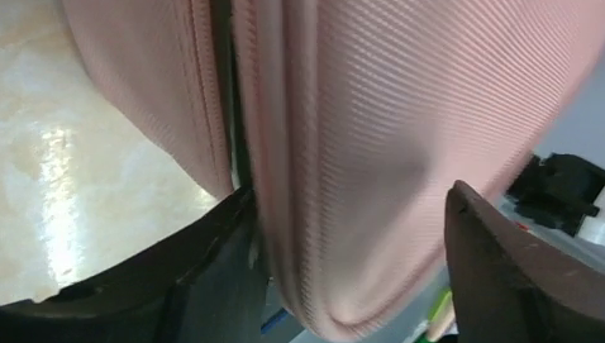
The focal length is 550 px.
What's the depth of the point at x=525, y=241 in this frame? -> About 9.8 cm.
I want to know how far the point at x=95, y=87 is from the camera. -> About 20.1 cm.
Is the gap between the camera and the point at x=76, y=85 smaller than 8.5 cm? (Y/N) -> N.
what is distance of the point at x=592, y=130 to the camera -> About 88.6 cm.
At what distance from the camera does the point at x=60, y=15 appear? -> About 17.8 cm.
